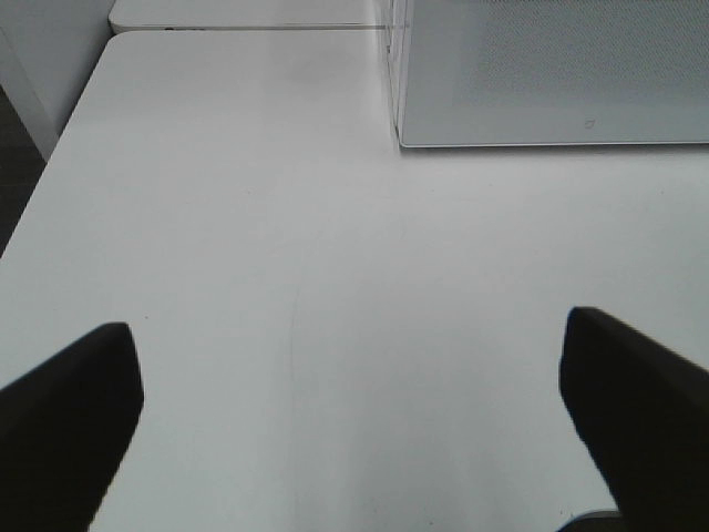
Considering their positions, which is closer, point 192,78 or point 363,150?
point 363,150

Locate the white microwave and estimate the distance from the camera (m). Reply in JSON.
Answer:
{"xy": [554, 78], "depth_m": 0.475}

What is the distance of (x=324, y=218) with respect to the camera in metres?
0.490

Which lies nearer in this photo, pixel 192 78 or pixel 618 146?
pixel 618 146

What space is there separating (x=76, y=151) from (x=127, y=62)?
160mm

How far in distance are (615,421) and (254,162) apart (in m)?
0.472

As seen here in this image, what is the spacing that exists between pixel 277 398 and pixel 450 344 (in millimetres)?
132

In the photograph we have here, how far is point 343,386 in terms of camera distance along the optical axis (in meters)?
0.387

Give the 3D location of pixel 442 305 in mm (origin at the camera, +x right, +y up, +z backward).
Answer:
(71, -50, -430)

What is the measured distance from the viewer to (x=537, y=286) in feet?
1.449

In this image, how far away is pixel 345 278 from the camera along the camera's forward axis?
0.447m

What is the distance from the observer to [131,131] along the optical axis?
570mm

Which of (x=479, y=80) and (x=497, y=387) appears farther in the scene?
(x=479, y=80)

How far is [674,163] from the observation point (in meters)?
0.535

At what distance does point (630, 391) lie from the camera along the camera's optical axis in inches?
3.91

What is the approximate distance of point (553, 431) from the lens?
367 mm

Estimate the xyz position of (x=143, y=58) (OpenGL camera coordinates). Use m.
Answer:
(-0.249, 0.219, -0.658)

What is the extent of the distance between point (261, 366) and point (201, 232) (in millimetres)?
145
